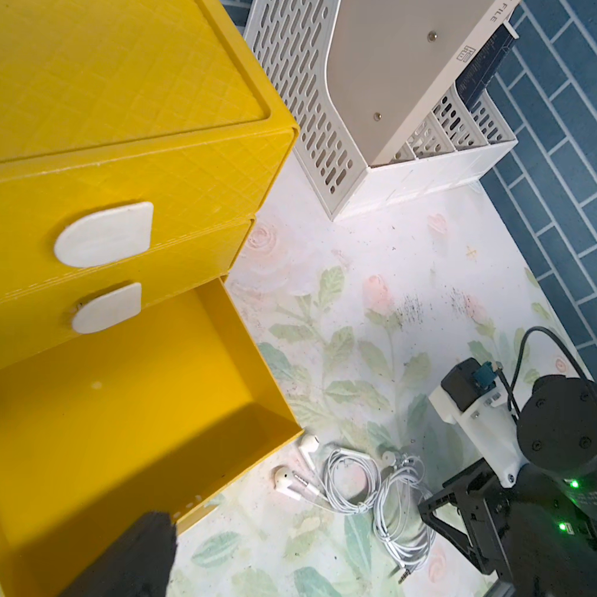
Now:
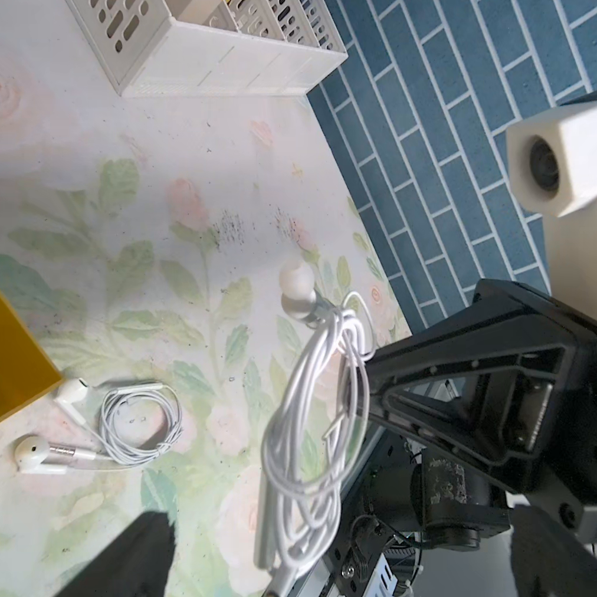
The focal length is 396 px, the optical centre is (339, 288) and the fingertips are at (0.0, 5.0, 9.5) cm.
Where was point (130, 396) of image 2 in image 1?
[346, 457]
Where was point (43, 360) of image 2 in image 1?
[290, 415]
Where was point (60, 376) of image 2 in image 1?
[301, 429]
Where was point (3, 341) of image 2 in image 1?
[268, 400]
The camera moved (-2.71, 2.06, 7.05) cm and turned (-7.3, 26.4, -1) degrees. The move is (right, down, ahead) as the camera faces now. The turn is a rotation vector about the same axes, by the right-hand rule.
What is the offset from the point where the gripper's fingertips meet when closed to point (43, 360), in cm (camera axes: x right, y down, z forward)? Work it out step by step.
Same point in image 1: (290, 415)
Lens distortion: small
Corrected for the turn = (290, 415) rotated by (7.3, -26.4, 1) degrees = (81, 376)
Shift in x = 81 - 43 = 38 px
Pixels from centre = 81 - 339 = -258 px
Depth = (focal length * move right - pixels from centre * move ahead) / shift = (396 * (-2.71) - (-258) * 7.05) / 38 = (-1073.16 - (-1818.9)) / 38 = 745.74 / 38 = 19.6 cm
Right of the camera: about -14.6 cm
Down from the camera: about 3.3 cm
Offset = (right, down, depth) - fingertips = (-14.6, 3.3, 19.6) - (0.0, 5.0, 9.5) = (-14.6, -1.7, 10.1) cm
Between the fingers? no
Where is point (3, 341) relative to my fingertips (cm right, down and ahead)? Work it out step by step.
Same point in image 1: (268, 400)
Lens distortion: small
Corrected for the turn = (268, 400) rotated by (7.3, -26.4, 1) degrees = (49, 361)
Shift in x = 49 - 3 = 46 px
Pixels from centre = 49 - 339 = -290 px
Depth = (focal length * move right - pixels from centre * move ahead) / shift = (396 * (-2.71) - (-290) * 7.05) / 46 = (-1073.16 - (-2044.5)) / 46 = 971.34 / 46 = 21.1 cm
Right of the camera: about -17.9 cm
Down from the camera: about 2.6 cm
Offset = (right, down, depth) - fingertips = (-17.9, 2.6, 21.1) - (0.0, 5.0, 9.5) = (-17.9, -2.4, 11.6) cm
Between the fingers? no
